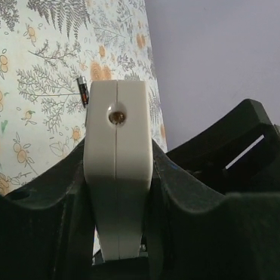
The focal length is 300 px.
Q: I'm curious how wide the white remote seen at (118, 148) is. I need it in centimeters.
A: Approximately 1.9 cm.
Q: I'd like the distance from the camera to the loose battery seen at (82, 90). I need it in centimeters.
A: Roughly 39.9 cm.
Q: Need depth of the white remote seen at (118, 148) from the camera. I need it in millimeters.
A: Roughly 81 mm from the viewpoint.
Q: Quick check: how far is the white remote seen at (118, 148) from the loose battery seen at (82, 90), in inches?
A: Roughly 12.8 in in a straight line.
